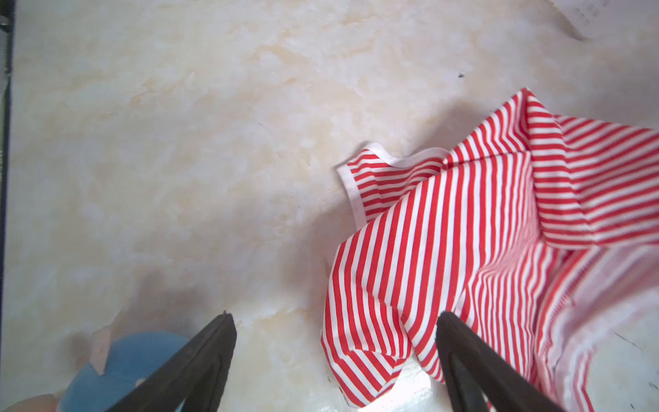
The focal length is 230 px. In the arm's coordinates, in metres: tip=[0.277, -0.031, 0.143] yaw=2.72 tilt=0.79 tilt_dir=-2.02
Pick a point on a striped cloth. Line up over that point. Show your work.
Striped cloth: pixel (509, 232)
Spot straight below the gripper: (327, 307)
Offset right in the image ≈ 0.155 m
Offset up in the image ≈ 0.055 m
Image right, in the arm's axes = (cos(yaw), sin(yaw)) = (cos(2.72), sin(2.72)) = (-0.912, 0.409)
Image up, in the arm's axes = (-sin(yaw), cos(yaw)) = (-0.409, -0.912)
Move = offset right × image right + offset up × image up = 0.155 × (-0.912, 0.409) + 0.055 × (-0.409, -0.912) = (-0.164, 0.013) m
New position = tip + move = (0.277, -0.031) + (-0.164, 0.013) = (0.113, -0.018) m
Length of the move = √((-0.164)² + 0.013²) = 0.165 m
Lined up before the move (within 0.02 m)? 0.165 ≥ 0.02, so no
